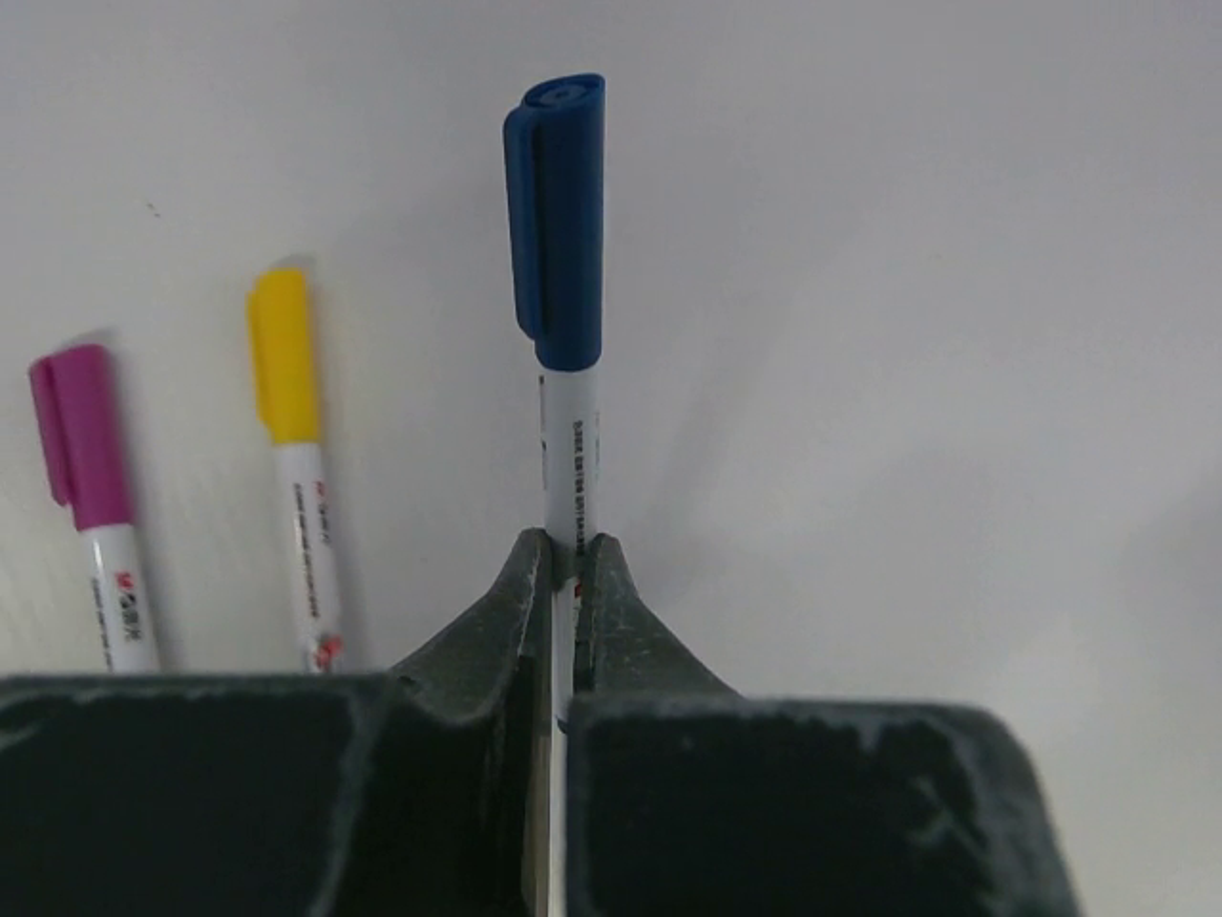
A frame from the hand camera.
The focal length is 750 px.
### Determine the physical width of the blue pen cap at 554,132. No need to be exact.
approximately 12 millimeters

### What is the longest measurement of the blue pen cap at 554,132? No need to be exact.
approximately 39 millimeters

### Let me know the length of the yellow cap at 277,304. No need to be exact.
approximately 41 millimeters

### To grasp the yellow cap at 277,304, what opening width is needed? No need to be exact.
approximately 14 millimeters

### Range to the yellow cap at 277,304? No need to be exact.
approximately 175 millimeters

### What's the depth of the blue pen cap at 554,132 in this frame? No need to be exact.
approximately 91 millimeters

